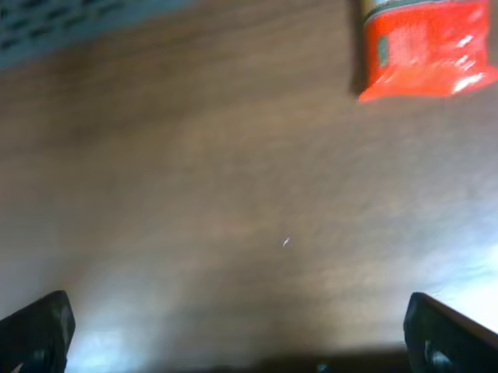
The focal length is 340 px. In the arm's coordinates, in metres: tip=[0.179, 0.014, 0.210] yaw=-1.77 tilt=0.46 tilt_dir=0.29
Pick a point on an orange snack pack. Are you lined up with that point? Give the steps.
Orange snack pack: at (425, 34)
Spot straight below the gripper: (295, 216)
Error right in the picture ≈ 0.098 m
Error up in the picture ≈ 0.144 m
Picture right, in the arm's axes = (cos(yaw), sin(yaw)) = (cos(-1.77), sin(-1.77)) = (-0.198, -0.980)
Picture up, in the arm's axes = (-sin(yaw), cos(yaw)) = (0.980, -0.198)
Move = error right · picture right + error up · picture up = 0.098 · (-0.198, -0.980) + 0.144 · (0.980, -0.198) = (0.122, -0.125) m
New position = tip + move = (0.179, 0.014) + (0.122, -0.125) = (0.301, -0.111) m
Length of the move = √(0.122² + (-0.125)²) = 0.175 m
Lined up (within 0.02 m)? 0.175 ≥ 0.02, so no
